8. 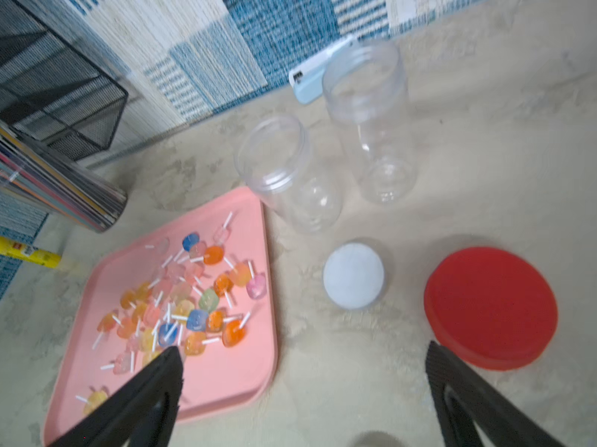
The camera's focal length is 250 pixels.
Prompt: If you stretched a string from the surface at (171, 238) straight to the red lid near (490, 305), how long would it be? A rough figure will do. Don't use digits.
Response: Thirty-seven centimetres.

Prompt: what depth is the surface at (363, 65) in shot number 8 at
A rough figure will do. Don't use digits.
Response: Seventeen centimetres.

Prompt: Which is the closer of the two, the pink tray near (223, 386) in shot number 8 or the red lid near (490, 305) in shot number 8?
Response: The red lid.

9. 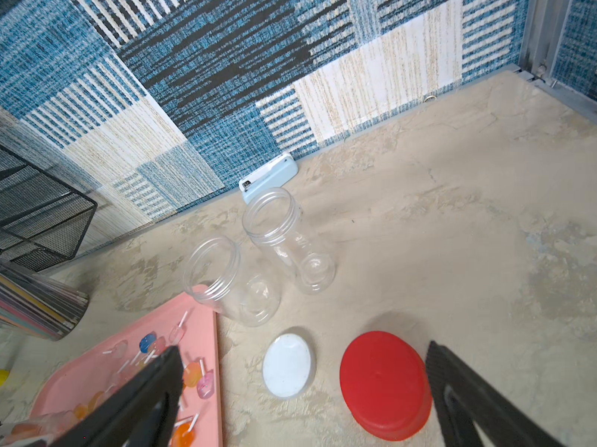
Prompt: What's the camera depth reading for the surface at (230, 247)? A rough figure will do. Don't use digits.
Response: Twenty-six centimetres.

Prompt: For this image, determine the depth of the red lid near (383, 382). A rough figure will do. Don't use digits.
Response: Nineteen centimetres.

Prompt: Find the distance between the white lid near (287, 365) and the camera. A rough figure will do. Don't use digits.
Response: Twenty-five centimetres.

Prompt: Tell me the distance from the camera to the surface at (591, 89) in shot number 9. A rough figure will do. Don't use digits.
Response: Thirty-two centimetres.

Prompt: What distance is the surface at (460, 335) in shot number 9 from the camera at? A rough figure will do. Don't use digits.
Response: Twenty-one centimetres.

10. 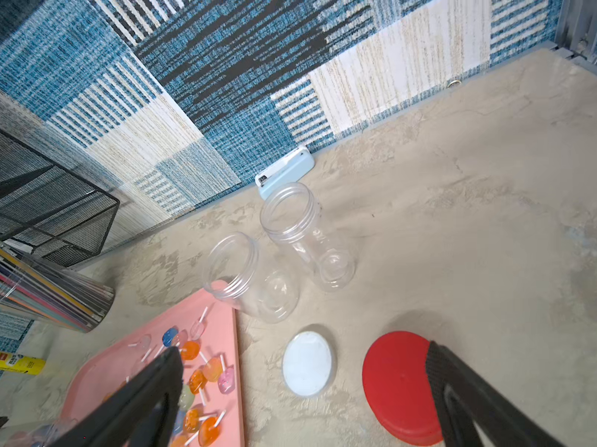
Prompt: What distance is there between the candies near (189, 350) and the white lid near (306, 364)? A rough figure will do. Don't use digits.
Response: Seventeen centimetres.

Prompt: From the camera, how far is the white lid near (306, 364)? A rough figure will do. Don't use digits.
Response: Twenty-five centimetres.

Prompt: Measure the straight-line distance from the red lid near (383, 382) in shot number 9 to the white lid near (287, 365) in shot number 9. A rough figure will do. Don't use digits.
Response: Ten centimetres.

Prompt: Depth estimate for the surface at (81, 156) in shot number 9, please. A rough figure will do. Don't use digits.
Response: Forty-eight centimetres.

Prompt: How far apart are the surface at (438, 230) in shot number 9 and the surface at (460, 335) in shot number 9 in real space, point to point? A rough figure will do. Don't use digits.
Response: Eleven centimetres.

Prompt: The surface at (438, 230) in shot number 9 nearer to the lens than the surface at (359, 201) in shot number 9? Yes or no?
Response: Yes.

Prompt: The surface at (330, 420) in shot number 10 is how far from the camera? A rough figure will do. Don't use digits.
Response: Twenty-two centimetres.

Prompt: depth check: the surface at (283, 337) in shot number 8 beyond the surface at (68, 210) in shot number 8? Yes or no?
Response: No.

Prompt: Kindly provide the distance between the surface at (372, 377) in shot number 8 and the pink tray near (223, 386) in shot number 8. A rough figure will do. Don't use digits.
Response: Fourteen centimetres.

